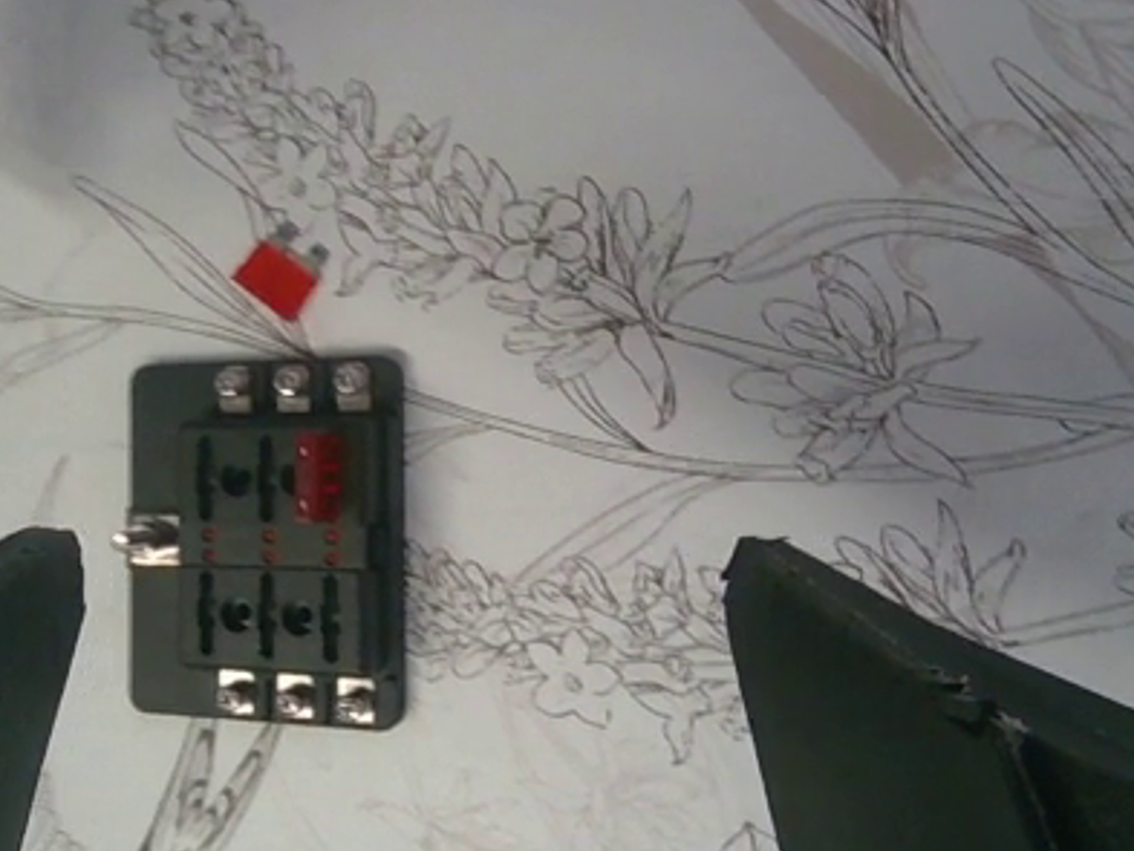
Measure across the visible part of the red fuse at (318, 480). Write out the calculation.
True size ≈ 1.8 cm
Edges: (318, 434), (318, 520)
Size in the image = 520 - 434 = 86 px
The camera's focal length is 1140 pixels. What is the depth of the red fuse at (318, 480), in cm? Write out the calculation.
Depth = focal length * true size / size in the image = 1140 * 1.8 / 86 = 23.9 cm
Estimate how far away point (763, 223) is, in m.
0.238
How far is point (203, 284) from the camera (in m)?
0.280
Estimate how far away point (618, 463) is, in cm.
24.6
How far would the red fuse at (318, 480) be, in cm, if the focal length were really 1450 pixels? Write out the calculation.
Depth = focal length * true size / size in the image = 1450 * 1.8 / 86 = 30.3 cm
